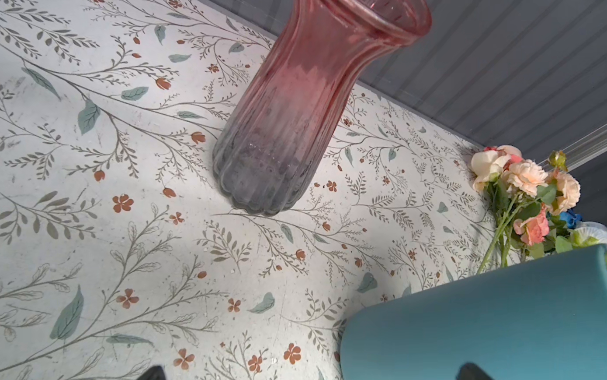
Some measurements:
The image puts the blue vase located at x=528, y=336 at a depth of 145 millimeters.
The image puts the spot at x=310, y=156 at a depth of 256 millimeters.
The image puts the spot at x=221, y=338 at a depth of 240 millimeters.
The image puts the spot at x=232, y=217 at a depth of 300 millimeters.
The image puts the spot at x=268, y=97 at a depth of 226 millimeters.
